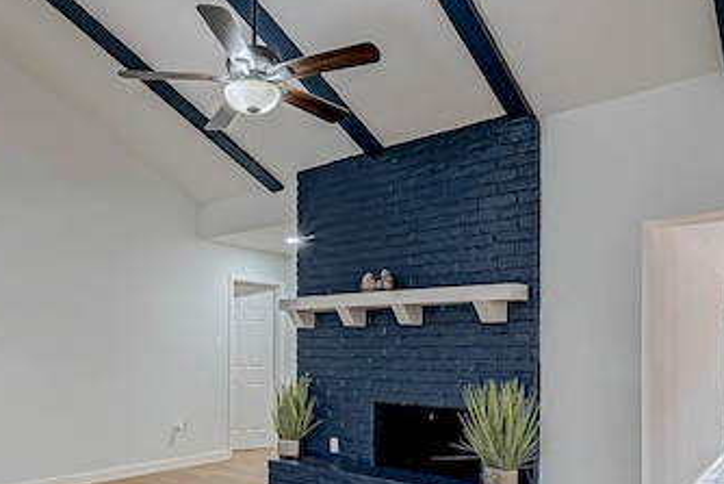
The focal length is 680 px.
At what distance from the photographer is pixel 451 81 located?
15.4ft

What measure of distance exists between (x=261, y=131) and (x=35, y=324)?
2593 mm

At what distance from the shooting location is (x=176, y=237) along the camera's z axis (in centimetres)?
696

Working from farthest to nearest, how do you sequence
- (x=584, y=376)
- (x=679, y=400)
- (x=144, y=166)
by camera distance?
1. (x=144, y=166)
2. (x=679, y=400)
3. (x=584, y=376)

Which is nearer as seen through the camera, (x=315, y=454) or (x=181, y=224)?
(x=315, y=454)

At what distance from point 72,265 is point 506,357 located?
3.90 m

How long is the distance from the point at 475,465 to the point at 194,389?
10.2ft

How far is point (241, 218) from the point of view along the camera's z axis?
6804 millimetres

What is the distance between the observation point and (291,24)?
15.0 ft

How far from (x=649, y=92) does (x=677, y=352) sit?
2.21m

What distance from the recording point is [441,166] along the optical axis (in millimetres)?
5264

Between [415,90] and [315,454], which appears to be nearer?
[415,90]

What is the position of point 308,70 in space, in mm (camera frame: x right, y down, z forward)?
(-281, -872, 3485)

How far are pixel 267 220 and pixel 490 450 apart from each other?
3.11 m

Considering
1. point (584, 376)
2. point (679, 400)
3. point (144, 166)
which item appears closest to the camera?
point (584, 376)

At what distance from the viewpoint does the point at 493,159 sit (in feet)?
16.4

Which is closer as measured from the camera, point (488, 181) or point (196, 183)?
point (488, 181)

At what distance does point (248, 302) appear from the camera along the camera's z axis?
821 cm

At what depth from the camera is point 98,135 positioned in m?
6.37

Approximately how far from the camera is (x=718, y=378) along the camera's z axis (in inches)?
310

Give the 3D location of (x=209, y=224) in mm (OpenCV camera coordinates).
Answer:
(-1638, -179, 7119)

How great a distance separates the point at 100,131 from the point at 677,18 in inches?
194

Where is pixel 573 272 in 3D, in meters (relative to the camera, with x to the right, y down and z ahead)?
(1.40, 0.21, 4.66)
